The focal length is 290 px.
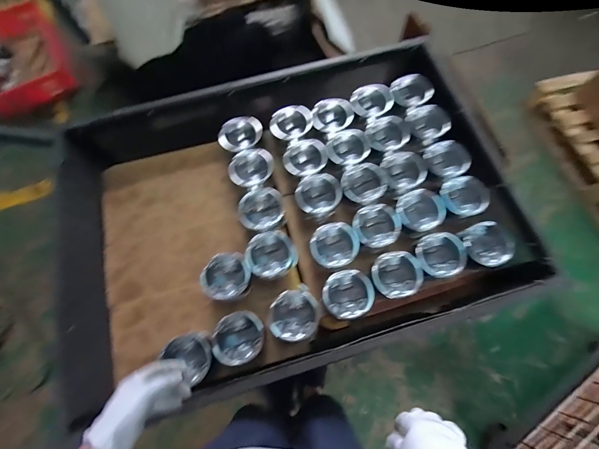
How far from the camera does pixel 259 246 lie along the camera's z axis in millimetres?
724

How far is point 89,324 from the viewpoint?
1.211 meters

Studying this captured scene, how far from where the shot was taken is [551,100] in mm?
1375

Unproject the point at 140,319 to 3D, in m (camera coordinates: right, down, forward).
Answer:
(-0.413, 0.249, 0.743)

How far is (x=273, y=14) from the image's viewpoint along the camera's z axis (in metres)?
1.364

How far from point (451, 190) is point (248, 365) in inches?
26.86

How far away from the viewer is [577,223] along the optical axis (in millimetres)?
1291

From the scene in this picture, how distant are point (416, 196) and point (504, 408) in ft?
3.229

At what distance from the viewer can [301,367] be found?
23.46 inches

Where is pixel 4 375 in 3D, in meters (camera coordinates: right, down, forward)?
(-1.126, 0.578, 1.089)

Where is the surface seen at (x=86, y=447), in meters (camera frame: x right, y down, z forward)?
(-0.267, 0.279, 0.357)

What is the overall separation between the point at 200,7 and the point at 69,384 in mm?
1662

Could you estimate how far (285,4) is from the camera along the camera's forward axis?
1353mm

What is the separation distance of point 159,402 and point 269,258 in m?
0.376

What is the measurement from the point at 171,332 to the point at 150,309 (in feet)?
0.276

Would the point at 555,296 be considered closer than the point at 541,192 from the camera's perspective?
Yes

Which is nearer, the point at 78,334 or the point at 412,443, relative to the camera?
the point at 412,443

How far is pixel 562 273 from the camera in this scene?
123.3cm

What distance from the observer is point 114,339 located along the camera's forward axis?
0.712 meters

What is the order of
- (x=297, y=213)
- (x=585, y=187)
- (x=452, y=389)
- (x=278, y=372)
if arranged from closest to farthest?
1. (x=278, y=372)
2. (x=297, y=213)
3. (x=452, y=389)
4. (x=585, y=187)

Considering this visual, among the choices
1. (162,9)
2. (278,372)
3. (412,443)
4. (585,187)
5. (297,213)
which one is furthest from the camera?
(585,187)

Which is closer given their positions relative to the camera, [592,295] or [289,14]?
[592,295]

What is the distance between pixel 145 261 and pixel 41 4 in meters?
1.553
